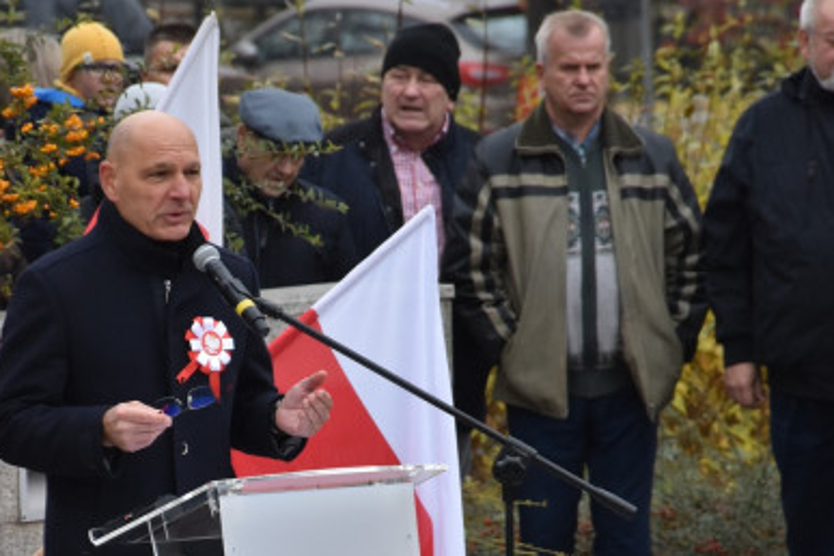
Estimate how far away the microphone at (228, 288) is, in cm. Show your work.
Opposite edges: (196, 248), (269, 332)
Real span across the view ~ 22.6 cm
Span in the image = sqrt((269 - 196)**2 + (332 - 248)**2) = 111 px
Focal length ~ 5030 px
Distance = focal length * real span / span in the image = 5030 * 22.6 / 111 = 1024.1 cm
